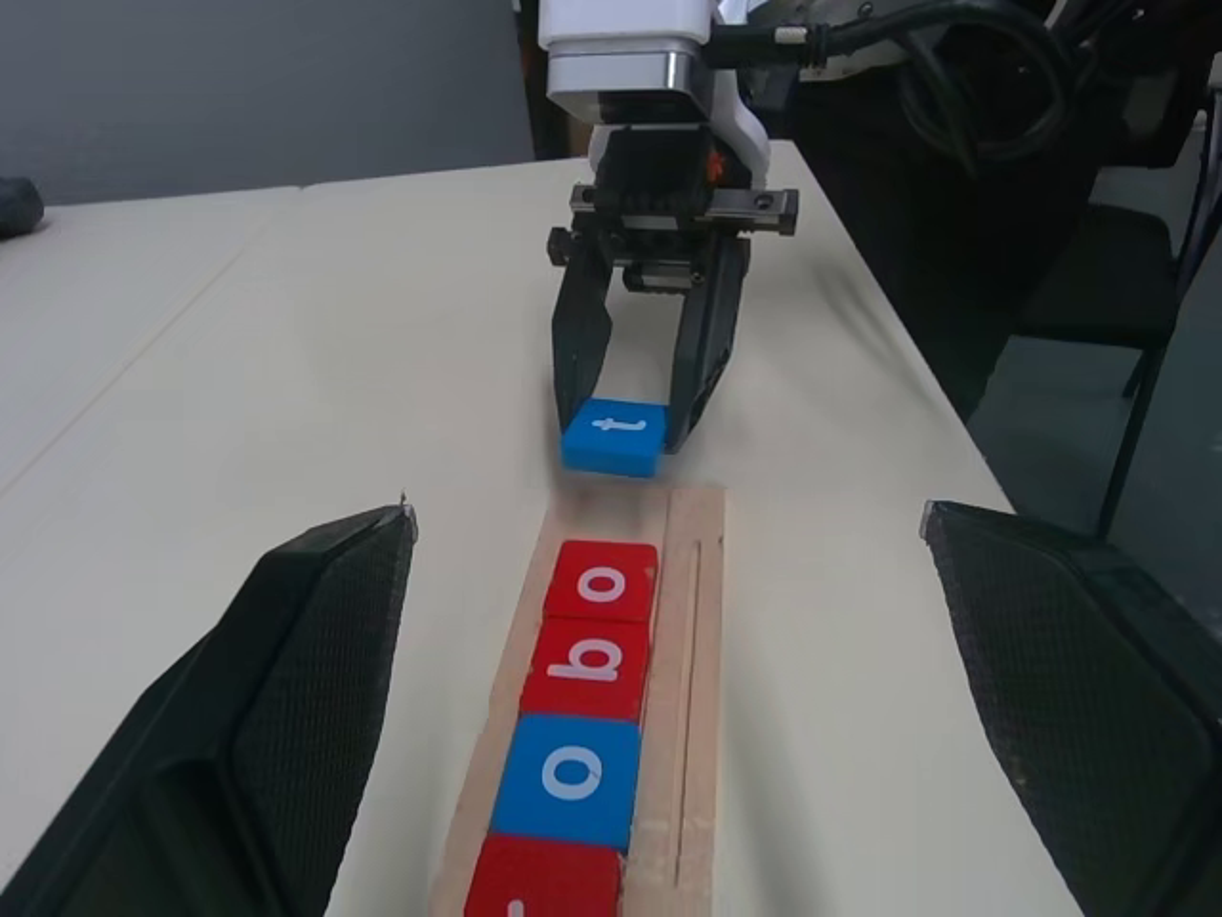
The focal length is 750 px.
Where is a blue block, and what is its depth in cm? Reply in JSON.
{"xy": [569, 768], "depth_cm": 17.0}
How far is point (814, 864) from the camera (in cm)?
17.0
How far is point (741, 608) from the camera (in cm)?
23.2
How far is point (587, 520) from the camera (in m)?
0.254
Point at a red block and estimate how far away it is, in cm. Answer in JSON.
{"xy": [527, 877], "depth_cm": 15.2}
